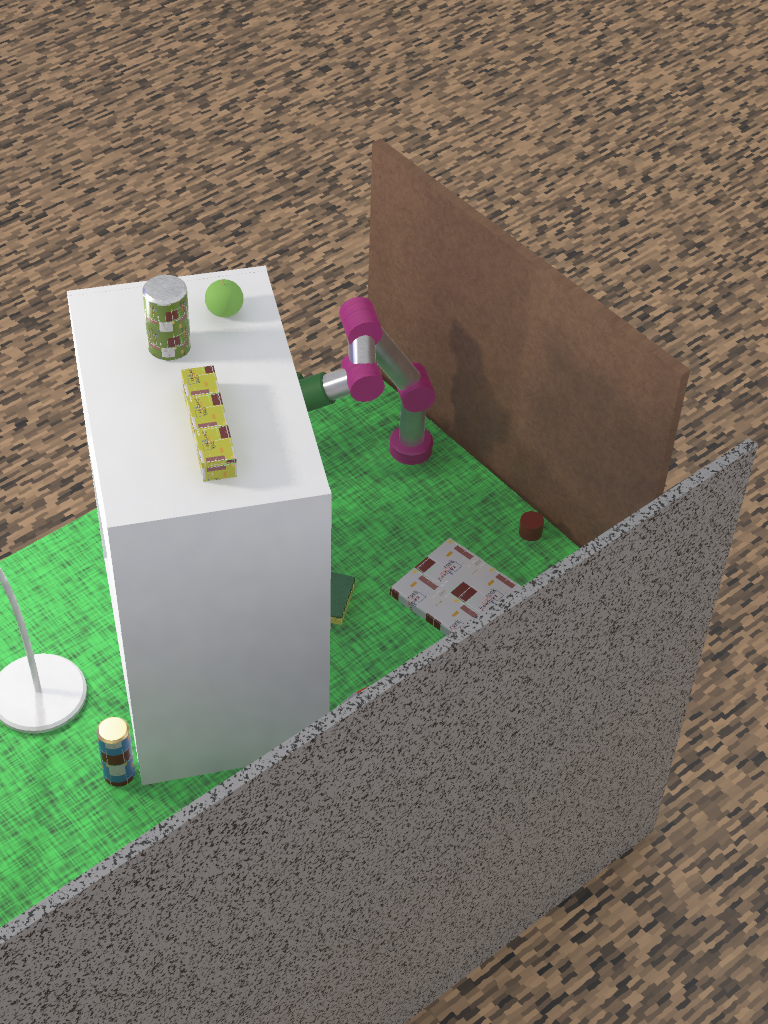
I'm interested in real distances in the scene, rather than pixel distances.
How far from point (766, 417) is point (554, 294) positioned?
1.591 m

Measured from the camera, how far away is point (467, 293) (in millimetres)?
3221

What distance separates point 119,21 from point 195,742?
3373 millimetres

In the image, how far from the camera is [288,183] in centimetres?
502.8

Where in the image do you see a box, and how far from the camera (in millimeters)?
[208, 423], 2520 millimeters

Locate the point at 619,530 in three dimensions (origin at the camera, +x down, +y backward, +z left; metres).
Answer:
(0.028, -2.630, -0.356)

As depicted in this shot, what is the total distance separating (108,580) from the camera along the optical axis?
3194 millimetres

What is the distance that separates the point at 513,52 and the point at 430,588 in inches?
111.46

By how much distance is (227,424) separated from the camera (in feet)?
8.267

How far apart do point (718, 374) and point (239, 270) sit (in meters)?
2.057

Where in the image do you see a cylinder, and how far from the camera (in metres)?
(531, 526), 3.282 metres

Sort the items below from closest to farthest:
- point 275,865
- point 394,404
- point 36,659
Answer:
point 275,865 < point 36,659 < point 394,404

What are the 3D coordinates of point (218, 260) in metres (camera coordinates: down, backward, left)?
(-0.692, -4.790, 0.455)

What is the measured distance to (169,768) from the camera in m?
2.898

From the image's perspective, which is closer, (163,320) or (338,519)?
(163,320)

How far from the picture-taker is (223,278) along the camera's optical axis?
2794mm

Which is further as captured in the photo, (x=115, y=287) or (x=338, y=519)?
(x=338, y=519)

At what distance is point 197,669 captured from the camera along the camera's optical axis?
271.7 cm

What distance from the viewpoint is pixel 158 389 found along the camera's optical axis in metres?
2.619
